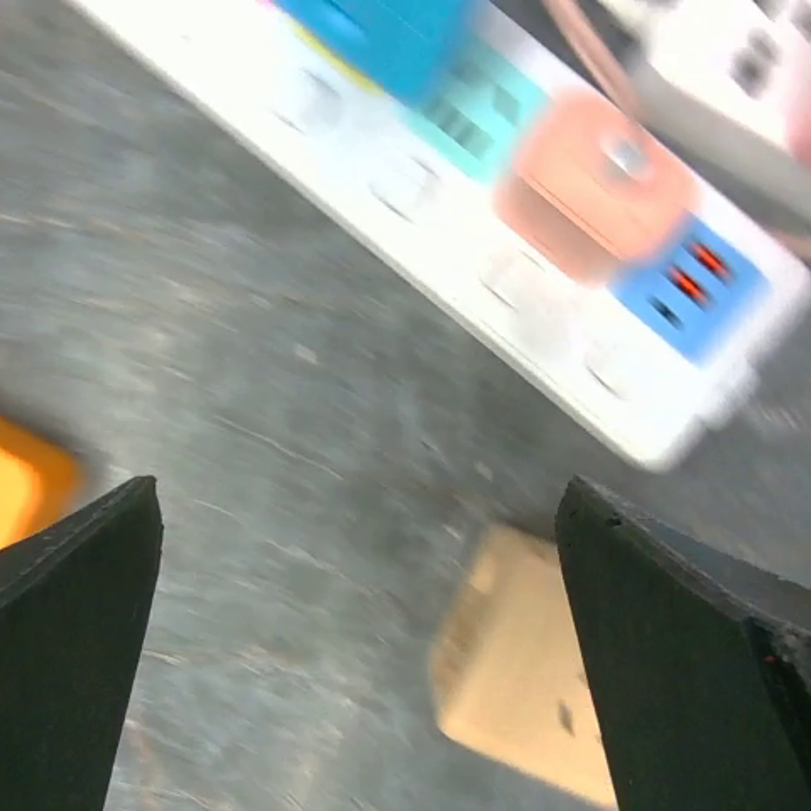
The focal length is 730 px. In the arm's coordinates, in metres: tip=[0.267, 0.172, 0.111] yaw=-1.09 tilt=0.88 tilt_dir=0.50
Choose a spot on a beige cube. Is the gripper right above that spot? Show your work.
Beige cube: at (516, 668)
Spot straight below the gripper: (371, 452)
Error right in the image ≈ 0.040 m
Error up in the image ≈ -0.055 m
Image right, in the arm's axes = (cos(yaw), sin(yaw)) = (cos(-1.09), sin(-1.09)) = (0.462, -0.887)
Image up, in the arm's axes = (-sin(yaw), cos(yaw)) = (0.887, 0.462)
Move = error right × image right + error up × image up = 0.040 × (0.462, -0.887) + (-0.055) × (0.887, 0.462) = (-0.030, -0.061) m
Goal = tip + move = (0.267, 0.172) + (-0.030, -0.061) = (0.237, 0.111) m
Length of the move = √((-0.030)² + (-0.061)²) = 0.068 m
Lined up (within 0.02 m)? 0.068 ≥ 0.02, so no
